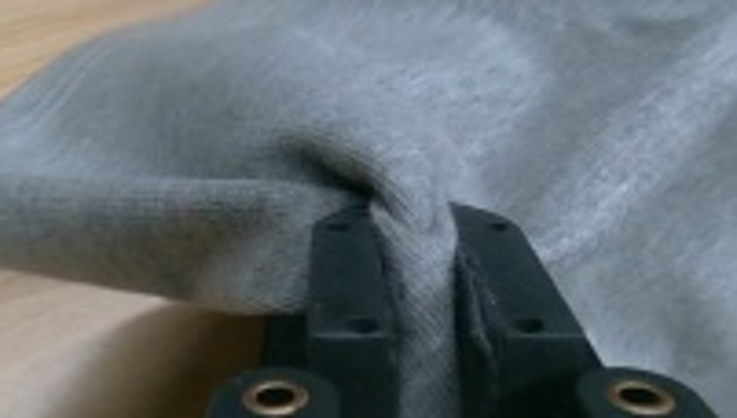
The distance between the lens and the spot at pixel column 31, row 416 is 0.22 m.
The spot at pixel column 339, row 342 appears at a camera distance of 0.08 m.
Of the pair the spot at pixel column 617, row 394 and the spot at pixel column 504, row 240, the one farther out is the spot at pixel column 504, row 240.
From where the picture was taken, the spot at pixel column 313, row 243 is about 0.09 m away.
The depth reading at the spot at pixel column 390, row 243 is 0.10 m.
